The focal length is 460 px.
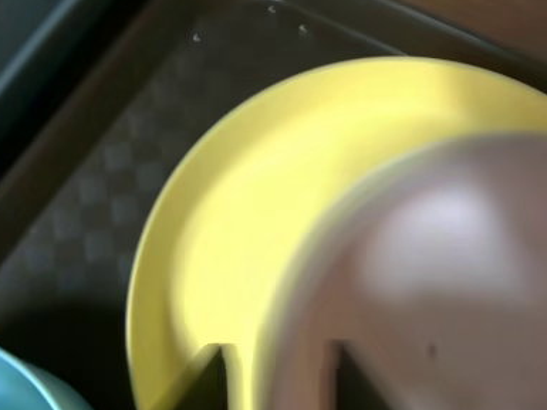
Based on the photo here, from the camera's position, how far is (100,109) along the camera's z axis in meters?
0.204

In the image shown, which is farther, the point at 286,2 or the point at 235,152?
the point at 286,2

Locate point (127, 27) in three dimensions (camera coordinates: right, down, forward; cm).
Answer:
(-6.7, -8.1, 21.2)

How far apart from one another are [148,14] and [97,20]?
0.079 ft

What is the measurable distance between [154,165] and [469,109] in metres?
0.127

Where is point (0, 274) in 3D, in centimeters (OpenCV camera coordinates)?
(-11.1, 2.8, 18.6)

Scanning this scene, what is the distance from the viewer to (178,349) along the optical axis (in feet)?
0.533

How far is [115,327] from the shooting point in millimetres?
175

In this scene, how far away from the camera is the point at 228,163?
0.583 feet

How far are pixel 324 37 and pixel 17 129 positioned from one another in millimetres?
138

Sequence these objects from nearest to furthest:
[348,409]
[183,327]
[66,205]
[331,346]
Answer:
[348,409], [331,346], [183,327], [66,205]

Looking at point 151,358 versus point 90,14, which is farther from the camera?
point 90,14

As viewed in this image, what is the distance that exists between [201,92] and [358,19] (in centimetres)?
7.8

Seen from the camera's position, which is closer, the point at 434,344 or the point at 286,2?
the point at 434,344

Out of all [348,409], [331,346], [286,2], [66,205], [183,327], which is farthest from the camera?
[286,2]

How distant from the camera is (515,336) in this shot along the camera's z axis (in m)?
0.142

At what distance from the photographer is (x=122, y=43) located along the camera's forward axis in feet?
0.690

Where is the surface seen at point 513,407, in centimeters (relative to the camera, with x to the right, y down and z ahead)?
(7.4, 6.2, 13.9)

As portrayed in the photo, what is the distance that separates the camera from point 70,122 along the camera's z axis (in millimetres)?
200

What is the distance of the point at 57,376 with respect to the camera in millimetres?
171

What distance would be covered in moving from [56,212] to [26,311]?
4.1 cm

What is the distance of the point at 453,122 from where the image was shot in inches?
6.88

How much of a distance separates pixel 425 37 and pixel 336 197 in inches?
3.41
